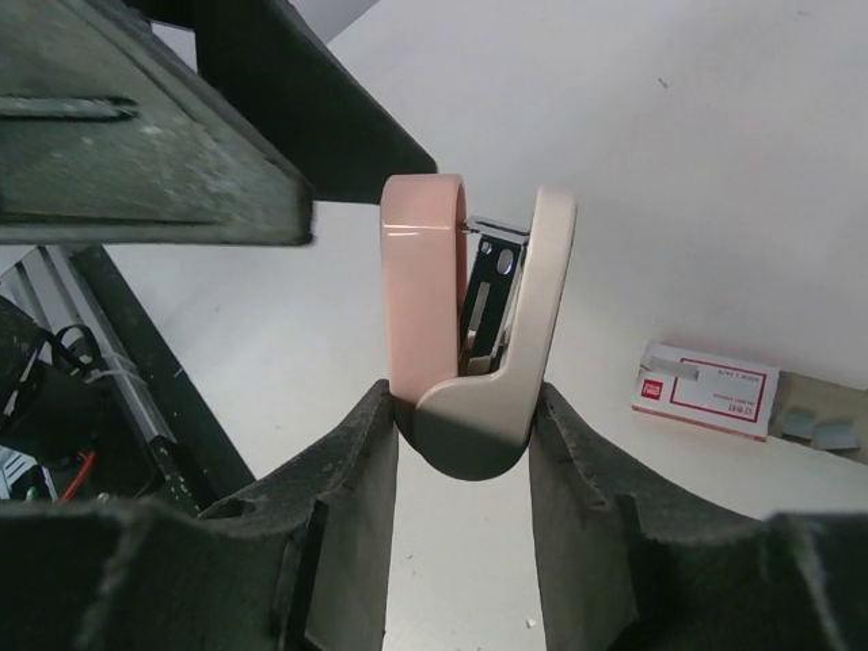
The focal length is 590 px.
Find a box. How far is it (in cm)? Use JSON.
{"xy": [753, 400], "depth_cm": 28.8}
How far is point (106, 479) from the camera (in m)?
0.416
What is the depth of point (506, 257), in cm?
11.9
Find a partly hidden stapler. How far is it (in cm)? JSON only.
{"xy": [469, 324], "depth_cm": 12.4}
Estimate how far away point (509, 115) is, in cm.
49.2
